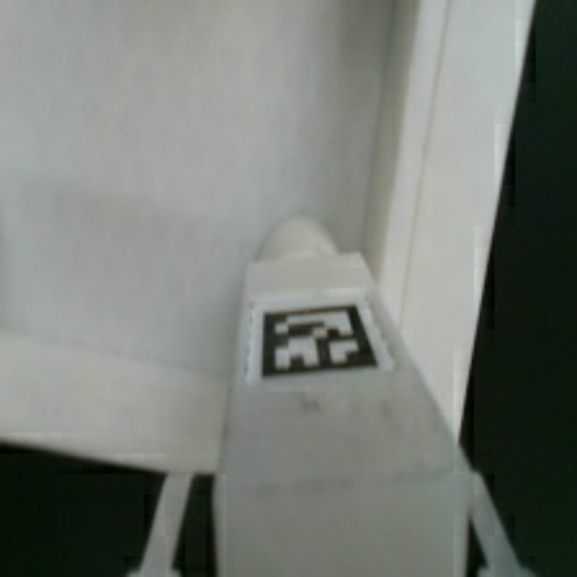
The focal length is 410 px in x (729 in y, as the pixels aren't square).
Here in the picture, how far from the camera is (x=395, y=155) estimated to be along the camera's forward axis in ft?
0.356

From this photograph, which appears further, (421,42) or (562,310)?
(562,310)

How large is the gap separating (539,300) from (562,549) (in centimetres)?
6.1

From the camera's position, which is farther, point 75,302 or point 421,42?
point 75,302

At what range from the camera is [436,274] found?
11.2cm

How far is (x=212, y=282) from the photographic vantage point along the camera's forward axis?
0.139m

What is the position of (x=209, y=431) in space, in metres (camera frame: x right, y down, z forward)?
(-0.025, 0.025, 0.124)

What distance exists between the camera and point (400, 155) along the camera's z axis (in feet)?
0.350

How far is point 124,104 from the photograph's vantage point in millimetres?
129

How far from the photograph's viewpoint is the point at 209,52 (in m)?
0.127

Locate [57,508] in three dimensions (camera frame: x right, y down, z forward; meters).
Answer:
(-0.088, 0.048, 0.153)

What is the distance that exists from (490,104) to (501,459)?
8.3cm

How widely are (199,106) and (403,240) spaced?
0.067m

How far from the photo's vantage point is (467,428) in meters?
0.149

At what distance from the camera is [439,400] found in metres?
0.118

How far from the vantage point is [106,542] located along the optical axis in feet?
0.512

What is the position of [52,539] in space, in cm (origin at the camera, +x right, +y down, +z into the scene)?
(-9.2, 5.5, 15.6)

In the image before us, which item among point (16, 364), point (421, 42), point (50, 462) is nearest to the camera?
point (421, 42)

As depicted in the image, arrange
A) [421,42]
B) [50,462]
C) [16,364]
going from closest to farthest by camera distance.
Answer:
[421,42]
[16,364]
[50,462]

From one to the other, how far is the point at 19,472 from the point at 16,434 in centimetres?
4.3

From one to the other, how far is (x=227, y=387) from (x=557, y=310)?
0.116 meters

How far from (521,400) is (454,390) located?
0.048 m

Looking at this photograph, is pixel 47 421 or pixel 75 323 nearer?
pixel 47 421
